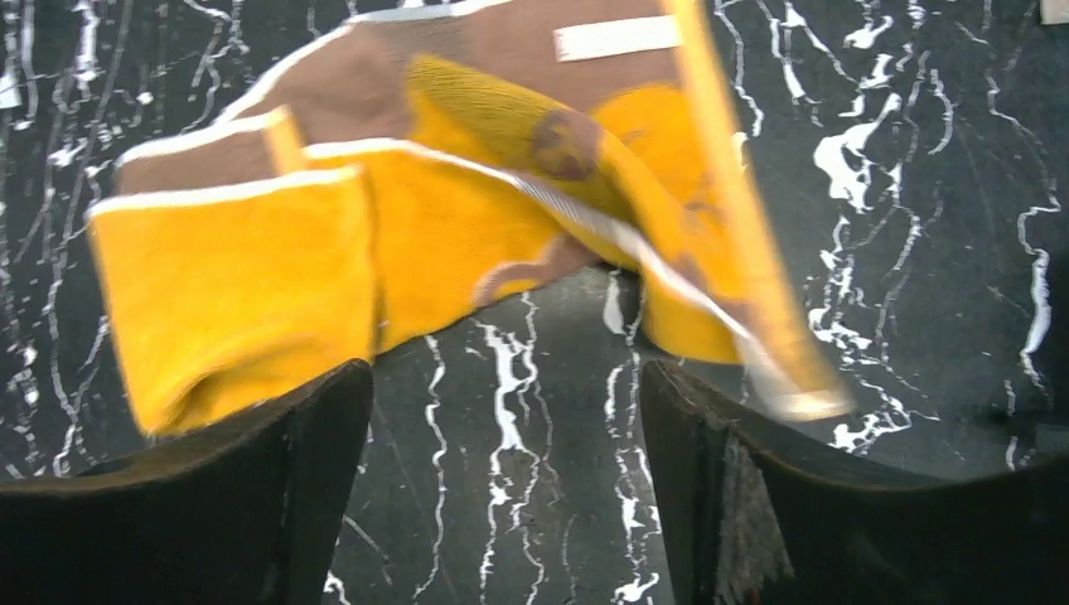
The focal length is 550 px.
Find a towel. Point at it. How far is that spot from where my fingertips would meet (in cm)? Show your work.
Where the fingertips would meet: pixel (504, 371), depth ≈ 14.9 cm
Towel: pixel (480, 145), depth ≈ 26.7 cm
Forward = object depth − fingertip depth = 26.7 − 14.9 = 11.8 cm
Right of the fingertips ≈ -1.8 cm
Down from the fingertips ≈ -9.7 cm
Total distance = √(forward² + right² + down²) = √(11.8² + (-1.8)² + (-9.7)²) = 15.4 cm
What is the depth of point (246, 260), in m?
0.25
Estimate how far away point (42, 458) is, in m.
0.29
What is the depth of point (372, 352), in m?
0.27
